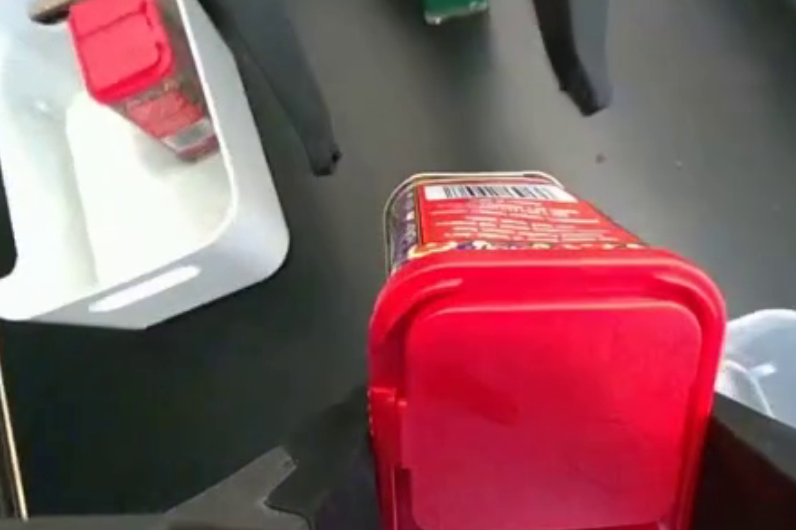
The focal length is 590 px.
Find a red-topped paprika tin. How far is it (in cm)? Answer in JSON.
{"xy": [547, 328], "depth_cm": 7.3}
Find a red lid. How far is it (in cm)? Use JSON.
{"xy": [113, 20], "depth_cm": 30.5}
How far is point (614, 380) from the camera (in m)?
0.077
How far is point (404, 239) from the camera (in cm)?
9.6
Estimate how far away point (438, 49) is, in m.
0.376
